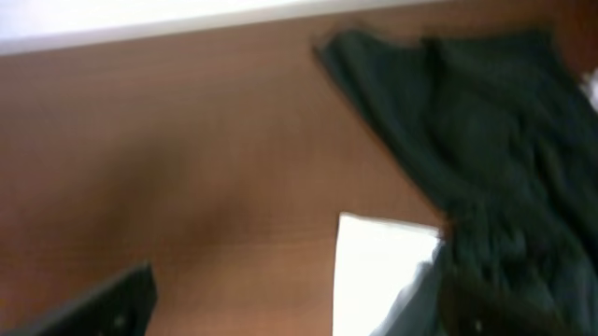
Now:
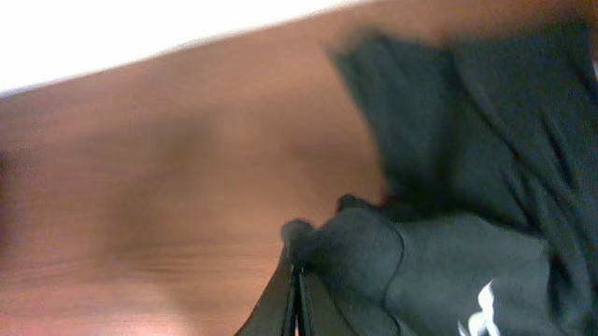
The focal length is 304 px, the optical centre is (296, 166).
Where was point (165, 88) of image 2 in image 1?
[126, 66]
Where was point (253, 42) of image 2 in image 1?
[234, 35]
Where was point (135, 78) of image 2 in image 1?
[91, 56]
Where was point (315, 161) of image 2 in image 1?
[291, 138]
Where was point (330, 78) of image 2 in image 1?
[312, 68]
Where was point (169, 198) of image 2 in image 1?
[98, 173]
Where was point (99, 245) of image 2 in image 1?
out of view
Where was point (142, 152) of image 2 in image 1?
[77, 124]
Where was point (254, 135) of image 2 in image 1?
[222, 112]
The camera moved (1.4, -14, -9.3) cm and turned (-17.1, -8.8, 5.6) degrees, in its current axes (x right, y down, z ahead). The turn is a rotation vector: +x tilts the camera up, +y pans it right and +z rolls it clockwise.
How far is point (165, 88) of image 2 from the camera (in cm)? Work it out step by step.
In image 1: (126, 66)
Lens distortion: small
With the camera's turn undone = (126, 66) rotated by (17.1, 8.8, -5.6) degrees = (150, -18)
Shift in y = -18 - 88 = -106 px
Pixels from centre = -18 - 166 = -184 px
Depth = (focal length * move down - pixels from centre * move ahead) / shift = (304 * (-14) - (-184) * (-9.3)) / (-106) = (-4256 - 1711.2) / (-106) = -5967.2 / (-106) = 56.3 cm
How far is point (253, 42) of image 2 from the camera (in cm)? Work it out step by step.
In image 1: (234, 35)
Lens distortion: small
With the camera's turn undone = (234, 35) rotated by (17.1, 8.8, -5.6) degrees = (255, -81)
Shift in y = -81 - 42 = -123 px
Pixels from centre = -81 - 166 = -247 px
Depth = (focal length * move down - pixels from centre * move ahead) / shift = (304 * (-14) - (-247) * (-9.3)) / (-123) = (-4256 - 2297.1) / (-123) = -6553.1 / (-123) = 53.3 cm
